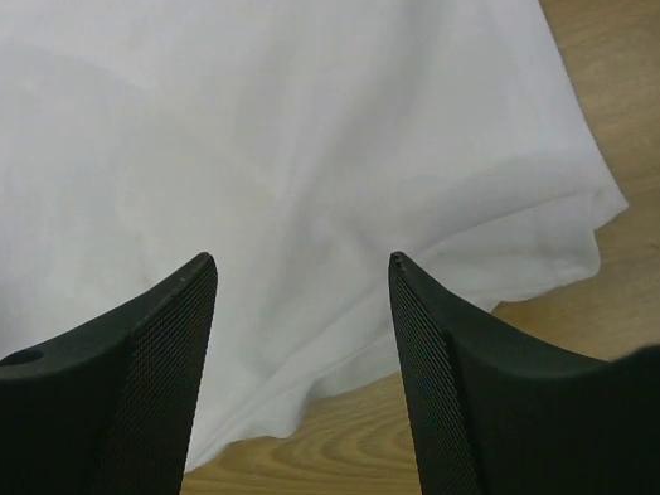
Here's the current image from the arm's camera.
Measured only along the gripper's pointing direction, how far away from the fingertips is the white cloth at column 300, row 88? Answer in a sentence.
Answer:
Along the gripper's pointing direction, the white cloth at column 300, row 88 lies ahead of the fingertips by 4.7 inches.
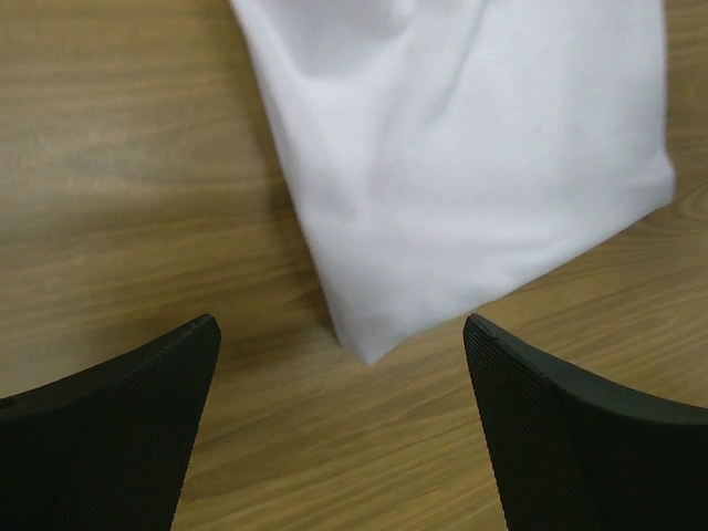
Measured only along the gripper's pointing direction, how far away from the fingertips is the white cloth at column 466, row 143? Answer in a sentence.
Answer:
Along the gripper's pointing direction, the white cloth at column 466, row 143 lies ahead of the fingertips by 3.1 inches.
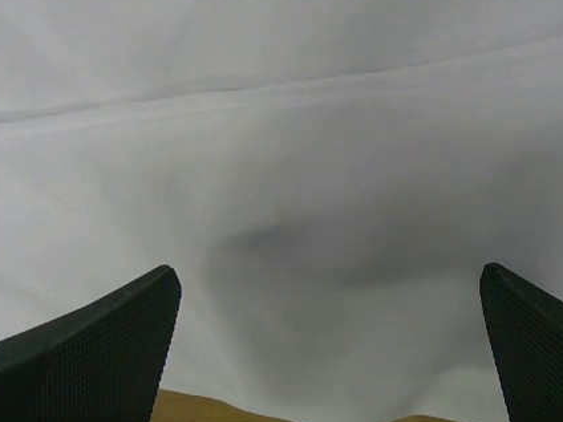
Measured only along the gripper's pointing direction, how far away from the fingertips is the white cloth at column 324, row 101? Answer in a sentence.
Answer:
Along the gripper's pointing direction, the white cloth at column 324, row 101 lies ahead of the fingertips by 1.7 inches.
